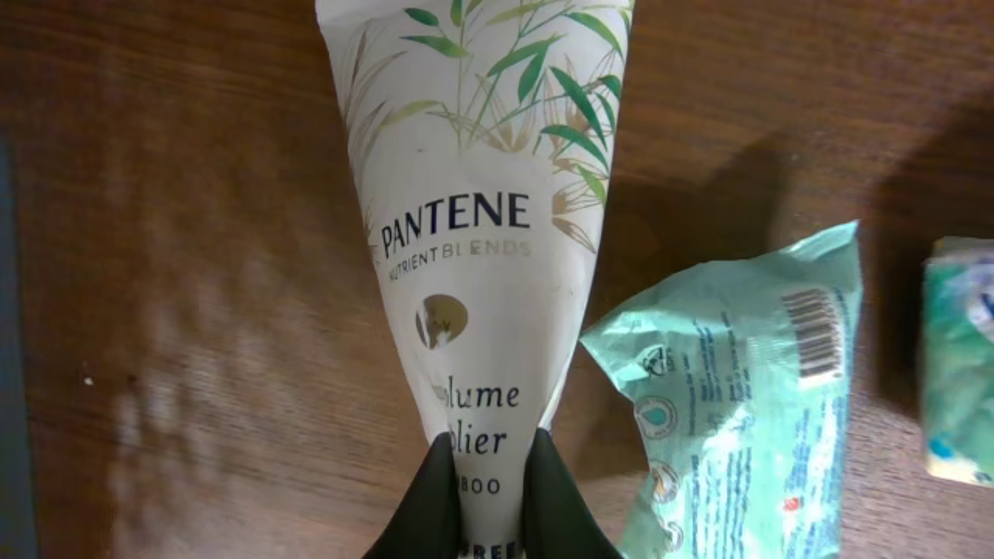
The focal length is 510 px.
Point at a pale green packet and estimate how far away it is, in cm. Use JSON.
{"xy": [722, 348], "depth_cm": 13.7}
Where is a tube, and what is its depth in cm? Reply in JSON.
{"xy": [477, 79], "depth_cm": 11.2}
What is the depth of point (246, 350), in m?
0.21
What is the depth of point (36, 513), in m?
0.25
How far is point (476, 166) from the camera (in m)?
0.10
